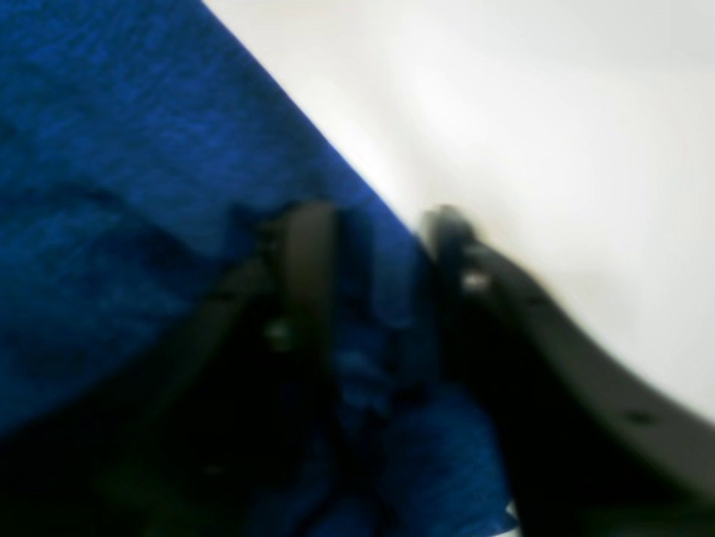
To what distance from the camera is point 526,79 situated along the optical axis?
4.49 inches

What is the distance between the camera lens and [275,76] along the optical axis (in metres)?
0.104

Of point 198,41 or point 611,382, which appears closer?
point 611,382

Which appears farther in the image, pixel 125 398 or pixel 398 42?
pixel 398 42

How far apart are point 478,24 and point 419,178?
4.4cm

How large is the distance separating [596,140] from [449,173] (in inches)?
1.88

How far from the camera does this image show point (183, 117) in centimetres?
10.2

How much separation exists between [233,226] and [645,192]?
0.127 meters

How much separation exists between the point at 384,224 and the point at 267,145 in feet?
0.117

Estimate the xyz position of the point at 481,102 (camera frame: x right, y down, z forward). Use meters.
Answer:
(0.035, -0.047, 0.114)

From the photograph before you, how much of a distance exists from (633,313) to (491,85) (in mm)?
92

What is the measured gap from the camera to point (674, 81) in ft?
0.393

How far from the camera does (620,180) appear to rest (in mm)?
125

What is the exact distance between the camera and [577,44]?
114 millimetres

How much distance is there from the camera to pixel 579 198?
12.5 cm

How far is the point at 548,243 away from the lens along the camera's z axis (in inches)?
4.99

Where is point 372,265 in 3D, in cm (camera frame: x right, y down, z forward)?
(0.4, -0.1, 10.8)

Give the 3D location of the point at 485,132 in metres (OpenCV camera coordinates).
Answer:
(0.037, -0.039, 0.116)

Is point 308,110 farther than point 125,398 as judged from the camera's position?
Yes

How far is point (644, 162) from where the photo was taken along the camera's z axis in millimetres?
125

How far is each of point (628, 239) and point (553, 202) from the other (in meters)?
0.031
